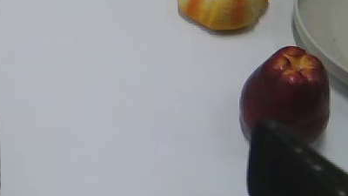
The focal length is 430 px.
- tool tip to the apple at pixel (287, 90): 26 centimeters.
